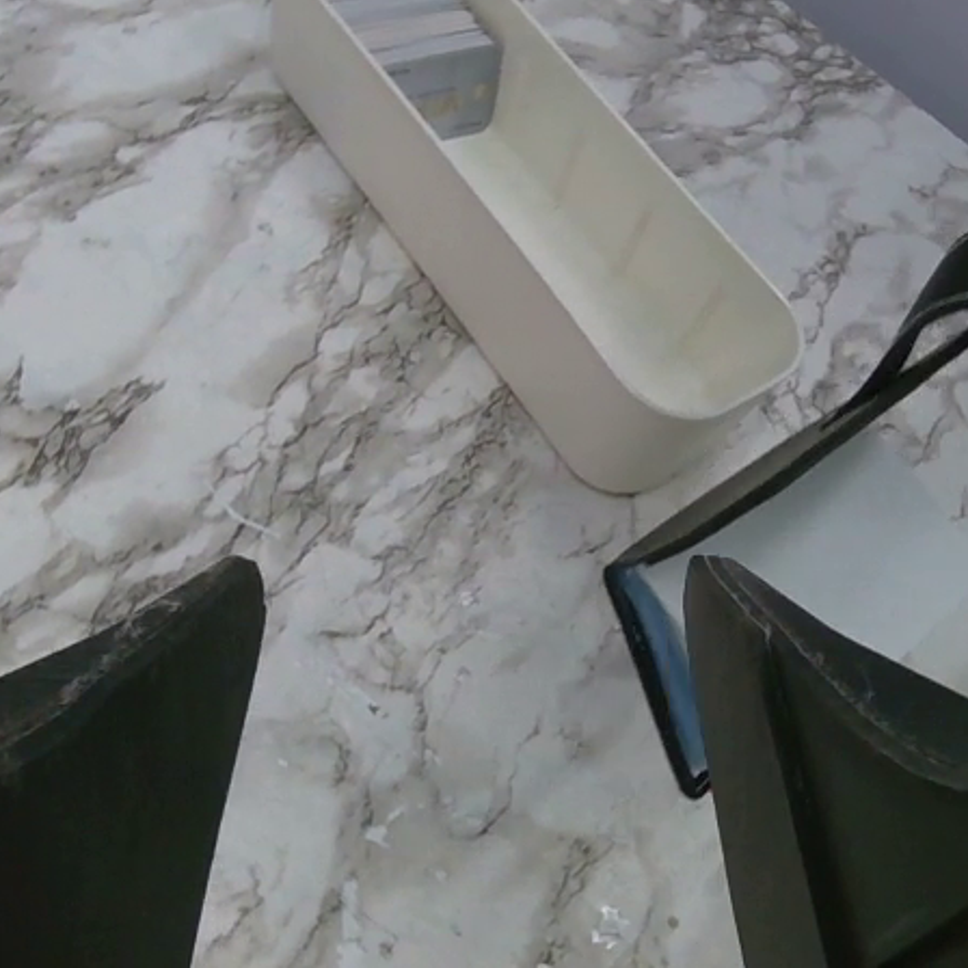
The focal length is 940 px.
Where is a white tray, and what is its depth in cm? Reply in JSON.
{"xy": [625, 318], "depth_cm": 49.4}
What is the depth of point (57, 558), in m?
0.359
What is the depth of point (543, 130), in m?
0.499
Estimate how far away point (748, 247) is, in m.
0.551
